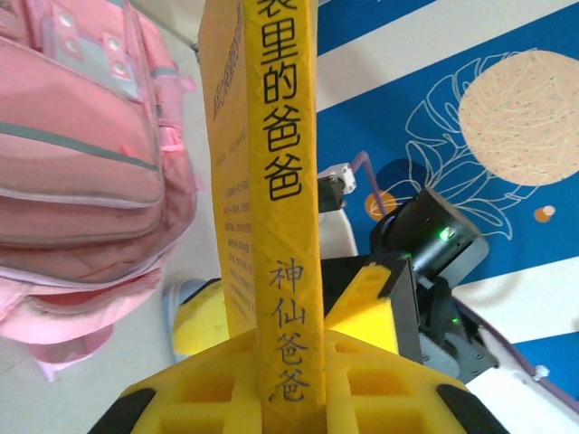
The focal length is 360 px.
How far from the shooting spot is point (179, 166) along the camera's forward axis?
1.542ft

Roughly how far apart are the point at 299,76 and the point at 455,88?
2.341 feet

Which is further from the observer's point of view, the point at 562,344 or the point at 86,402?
the point at 562,344

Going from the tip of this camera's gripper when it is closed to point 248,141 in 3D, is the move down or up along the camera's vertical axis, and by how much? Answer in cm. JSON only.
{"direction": "up", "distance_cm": 4.7}

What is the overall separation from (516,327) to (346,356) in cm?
69.5

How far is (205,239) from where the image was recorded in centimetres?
56.8

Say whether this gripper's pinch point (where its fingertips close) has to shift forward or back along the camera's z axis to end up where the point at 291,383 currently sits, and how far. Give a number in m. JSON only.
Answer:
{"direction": "back", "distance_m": 0.033}

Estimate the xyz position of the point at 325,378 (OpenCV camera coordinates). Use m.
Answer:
(0.006, 0.028, 0.061)

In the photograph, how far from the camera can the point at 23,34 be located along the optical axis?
1.031ft

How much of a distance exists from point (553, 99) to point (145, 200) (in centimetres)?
68.5

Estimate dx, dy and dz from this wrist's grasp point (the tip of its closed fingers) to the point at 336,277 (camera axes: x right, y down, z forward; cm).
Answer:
(2.8, 0.4, 13.2)

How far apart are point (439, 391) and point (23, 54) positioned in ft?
1.268

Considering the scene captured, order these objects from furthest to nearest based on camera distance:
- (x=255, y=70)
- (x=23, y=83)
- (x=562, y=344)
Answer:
(x=562, y=344), (x=23, y=83), (x=255, y=70)

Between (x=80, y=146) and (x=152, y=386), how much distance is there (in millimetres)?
309

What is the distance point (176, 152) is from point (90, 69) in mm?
138

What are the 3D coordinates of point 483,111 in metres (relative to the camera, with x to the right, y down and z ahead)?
(0.356, -0.193, 0.649)

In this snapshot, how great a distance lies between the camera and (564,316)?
60.5 cm

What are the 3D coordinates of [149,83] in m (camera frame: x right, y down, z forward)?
(-0.184, -0.174, 0.463)

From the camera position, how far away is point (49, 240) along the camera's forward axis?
10.54 inches

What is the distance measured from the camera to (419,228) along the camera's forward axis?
0.271 metres

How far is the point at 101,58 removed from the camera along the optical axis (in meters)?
0.399

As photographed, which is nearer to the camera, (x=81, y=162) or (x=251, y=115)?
(x=251, y=115)

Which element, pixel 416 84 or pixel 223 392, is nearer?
pixel 223 392

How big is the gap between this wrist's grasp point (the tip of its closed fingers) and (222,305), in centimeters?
14.8

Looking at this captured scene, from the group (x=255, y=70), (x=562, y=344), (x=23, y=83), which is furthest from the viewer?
(x=562, y=344)

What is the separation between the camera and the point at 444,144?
670mm

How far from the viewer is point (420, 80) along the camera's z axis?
0.681 metres
